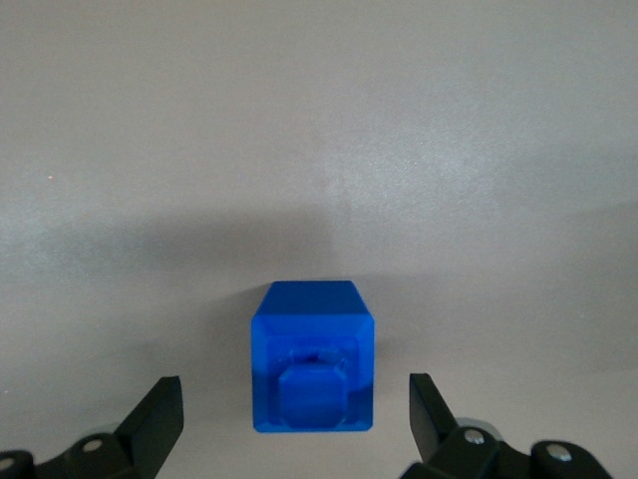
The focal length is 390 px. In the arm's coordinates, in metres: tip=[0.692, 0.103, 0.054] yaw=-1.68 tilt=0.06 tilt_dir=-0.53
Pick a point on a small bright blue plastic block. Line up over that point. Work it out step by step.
Small bright blue plastic block: at (313, 326)
Spot straight below the gripper: (299, 372)
Offset right in the picture: about 0.006 m
Offset up in the picture: about 0.022 m
Picture right, in the arm's axes = (cos(yaw), sin(yaw)) = (cos(-1.68), sin(-1.68)) = (-0.109, -0.994)
Picture up, in the arm's axes = (-sin(yaw), cos(yaw)) = (0.994, -0.109)
Move = offset right * picture right + offset up * picture up = 0.006 * (-0.109, -0.994) + 0.022 * (0.994, -0.109) = (0.021, -0.008) m
Target = tip + move = (0.692, 0.103) + (0.021, -0.008) = (0.713, 0.095) m
Length of the move = sqrt(0.021^2 + (-0.008)^2) = 0.022 m
Already lined up (within 0.02 m)? 0.022 >= 0.02, so no
